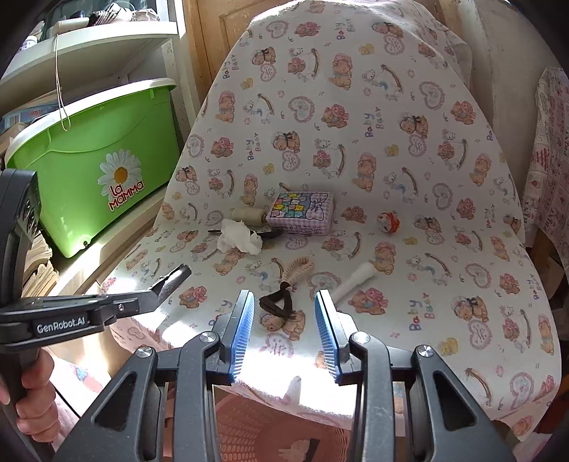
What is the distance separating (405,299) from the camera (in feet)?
0.525

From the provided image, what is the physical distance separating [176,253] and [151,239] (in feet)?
0.293

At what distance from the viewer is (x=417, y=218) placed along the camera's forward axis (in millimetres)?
243

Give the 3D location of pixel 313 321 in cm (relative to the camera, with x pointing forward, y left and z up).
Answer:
(16.4, -2.3, -6.5)

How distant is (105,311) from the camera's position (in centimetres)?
9.2

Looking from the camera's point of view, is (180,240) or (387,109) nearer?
(387,109)

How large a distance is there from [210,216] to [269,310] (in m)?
0.219

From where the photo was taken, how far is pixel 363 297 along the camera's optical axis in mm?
172

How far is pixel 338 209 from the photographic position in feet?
0.912

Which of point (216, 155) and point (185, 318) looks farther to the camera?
point (216, 155)

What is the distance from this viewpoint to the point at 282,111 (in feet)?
0.815

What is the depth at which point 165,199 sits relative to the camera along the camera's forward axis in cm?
33.8

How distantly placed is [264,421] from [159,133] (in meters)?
0.712

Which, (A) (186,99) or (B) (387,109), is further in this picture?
(A) (186,99)

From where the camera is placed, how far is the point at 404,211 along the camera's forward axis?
249 millimetres

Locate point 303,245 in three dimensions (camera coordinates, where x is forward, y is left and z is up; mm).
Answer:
(246, -22, -6)

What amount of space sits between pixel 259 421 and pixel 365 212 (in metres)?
0.463

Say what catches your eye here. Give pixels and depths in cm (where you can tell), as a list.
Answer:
- small wooden brush [299, 267]: 21.7 cm
- green bin [96, 160]
- small round toy [388, 222]: 22.4 cm
- white tube [356, 281]: 18.1 cm
- brown hair tie [279, 306]
